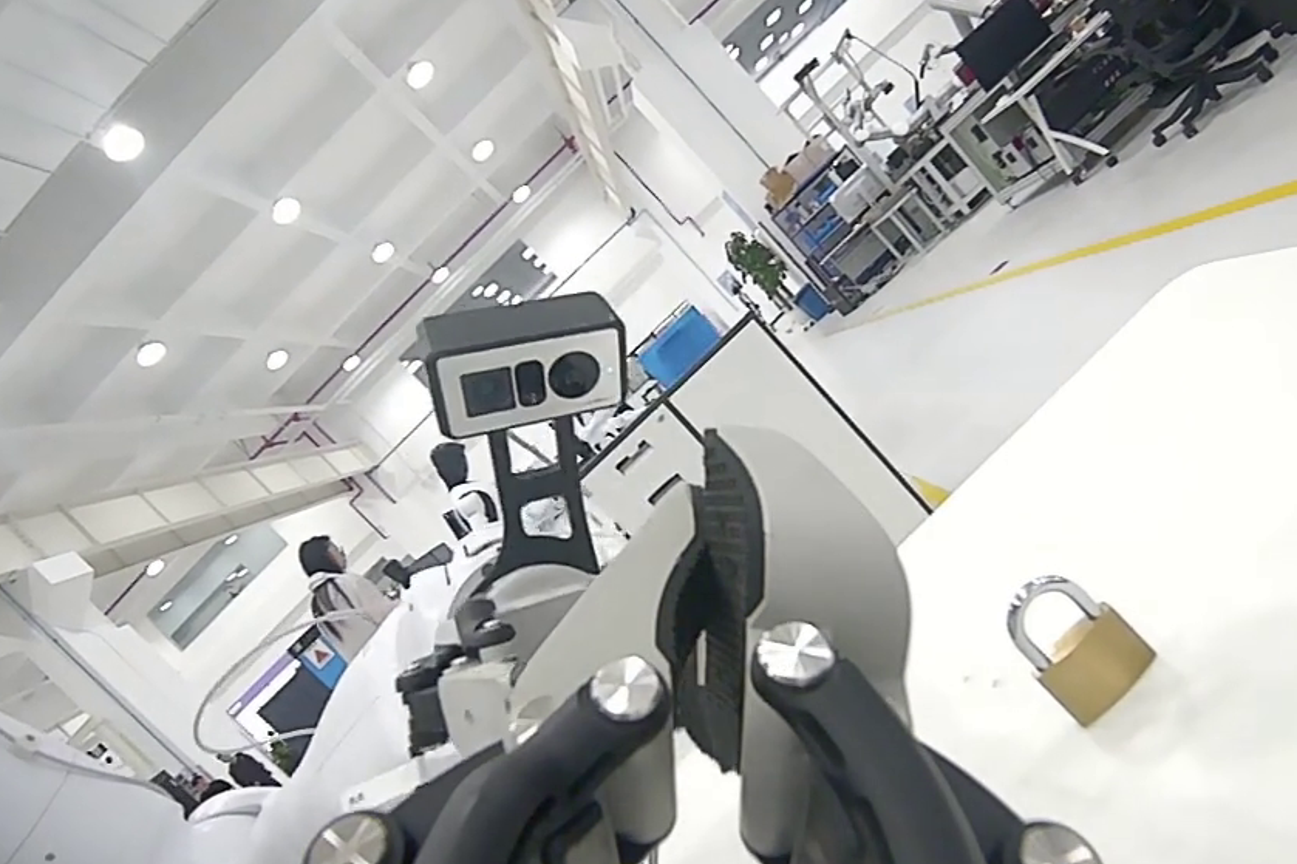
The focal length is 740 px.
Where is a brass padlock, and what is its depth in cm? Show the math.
Position in the image: (1099, 660)
Opposite edges: (1037, 677), (1108, 606)
Size in the image = √((1108 − 1037)² + (677 − 606)²) = 100 px
Actual size ≈ 4.3 cm
Distance = focal length × actual size ÷ size in the image = 740 × 4.3 ÷ 100 = 31.8 cm
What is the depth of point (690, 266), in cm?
603.6
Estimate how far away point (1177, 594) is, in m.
0.330
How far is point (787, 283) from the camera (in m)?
6.085
